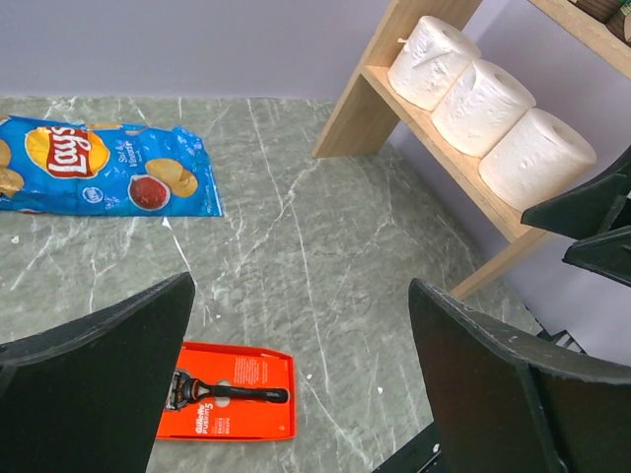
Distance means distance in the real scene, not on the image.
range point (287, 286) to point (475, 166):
33.7 centimeters
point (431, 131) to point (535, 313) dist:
49.7 centimeters
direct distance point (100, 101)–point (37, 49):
10.6 centimeters
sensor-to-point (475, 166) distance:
58.1 centimeters
